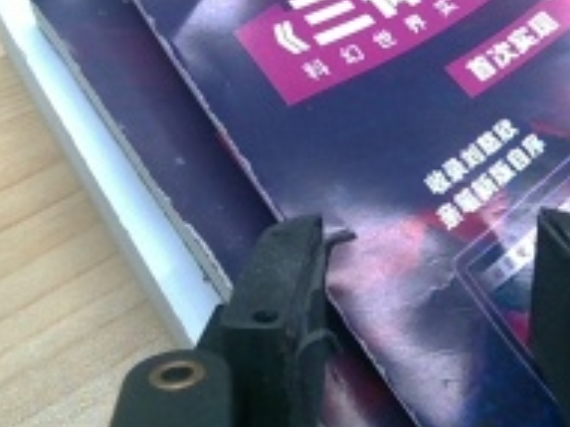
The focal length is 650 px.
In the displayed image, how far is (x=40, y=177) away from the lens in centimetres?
16.0

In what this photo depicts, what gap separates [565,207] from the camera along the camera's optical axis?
0.106m

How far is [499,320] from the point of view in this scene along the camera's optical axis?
0.310 ft

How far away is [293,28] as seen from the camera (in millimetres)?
130

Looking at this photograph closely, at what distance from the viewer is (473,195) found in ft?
0.350

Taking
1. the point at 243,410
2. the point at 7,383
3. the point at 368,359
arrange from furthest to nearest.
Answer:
the point at 7,383 > the point at 368,359 > the point at 243,410

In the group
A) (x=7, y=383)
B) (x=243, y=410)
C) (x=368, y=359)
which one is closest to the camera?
(x=243, y=410)

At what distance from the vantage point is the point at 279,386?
7.1 cm

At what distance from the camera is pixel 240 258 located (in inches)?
3.88

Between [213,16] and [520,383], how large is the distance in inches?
3.44

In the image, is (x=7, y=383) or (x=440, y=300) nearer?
(x=440, y=300)

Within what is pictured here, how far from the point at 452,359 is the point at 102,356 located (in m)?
0.076

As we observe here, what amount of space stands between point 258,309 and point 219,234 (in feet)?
0.098

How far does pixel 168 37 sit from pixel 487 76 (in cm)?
6.2

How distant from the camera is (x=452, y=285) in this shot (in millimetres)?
97

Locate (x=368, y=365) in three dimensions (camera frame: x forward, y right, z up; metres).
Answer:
(0.093, 0.012, -0.022)

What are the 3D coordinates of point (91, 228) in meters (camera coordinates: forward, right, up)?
(0.153, -0.043, -0.004)

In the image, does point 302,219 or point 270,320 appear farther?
point 302,219

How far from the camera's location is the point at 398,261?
98mm

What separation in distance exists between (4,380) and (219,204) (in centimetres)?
6.3

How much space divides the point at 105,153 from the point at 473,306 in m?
0.081

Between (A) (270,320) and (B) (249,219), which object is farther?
(B) (249,219)

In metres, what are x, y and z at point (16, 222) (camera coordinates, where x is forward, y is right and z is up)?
(0.153, -0.060, -0.002)
